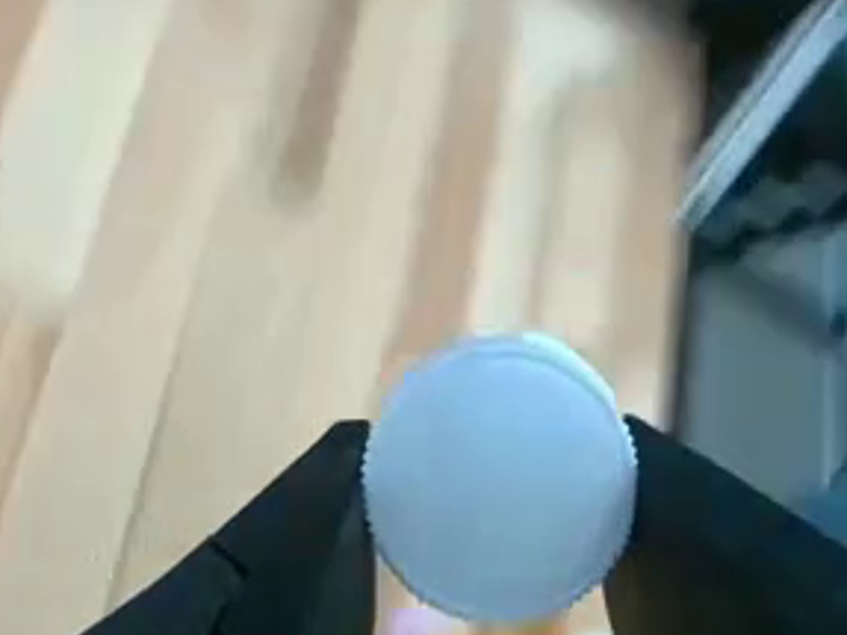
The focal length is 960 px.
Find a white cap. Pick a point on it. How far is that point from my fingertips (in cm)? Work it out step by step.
Where the fingertips would meet: pixel (479, 466), depth ≈ 11.0 cm
White cap: pixel (503, 453), depth ≈ 8.8 cm
Forward = object depth − fingertip depth = 8.8 − 11.0 = -2.2 cm
Right of the fingertips ≈ 0.0 cm
Down from the fingertips ≈ -0.5 cm
Total distance = √(forward² + right² + down²) = √((-2.2)² + 0.0² + (-0.5)²) = 2.3 cm
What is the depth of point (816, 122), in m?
0.650
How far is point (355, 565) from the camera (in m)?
0.079
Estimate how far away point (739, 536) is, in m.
0.075
